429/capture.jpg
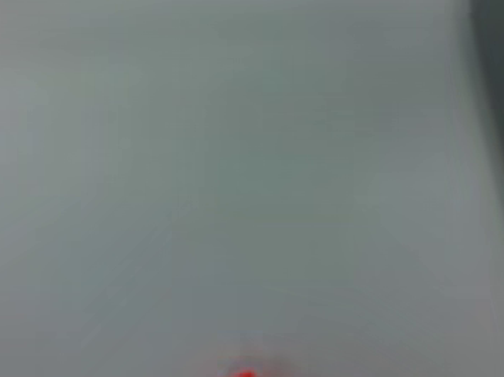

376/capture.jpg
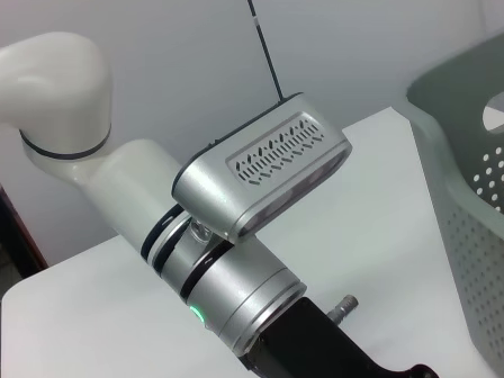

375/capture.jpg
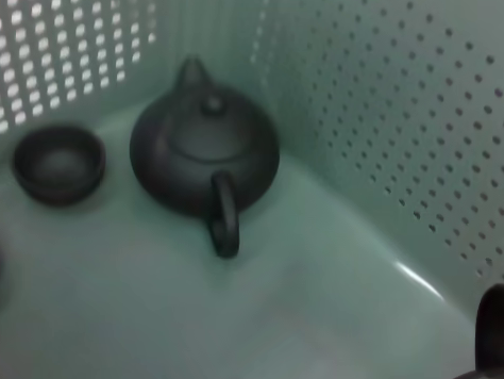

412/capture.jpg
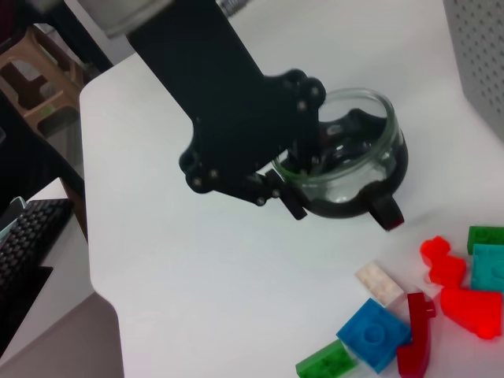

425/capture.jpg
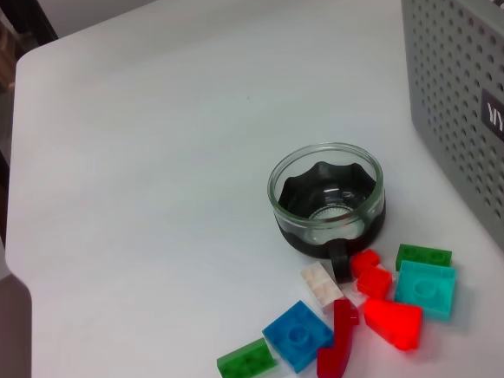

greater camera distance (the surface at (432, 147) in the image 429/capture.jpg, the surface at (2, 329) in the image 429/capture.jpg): The surface at (432, 147) in the image 429/capture.jpg.
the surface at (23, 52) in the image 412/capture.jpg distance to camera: 265cm.
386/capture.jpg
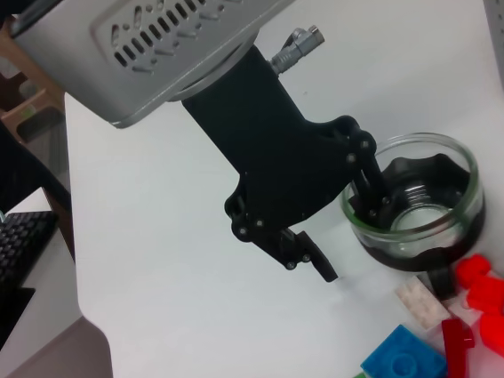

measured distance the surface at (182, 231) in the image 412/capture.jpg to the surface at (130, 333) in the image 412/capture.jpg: 10cm.
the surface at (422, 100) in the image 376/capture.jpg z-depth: 43cm.
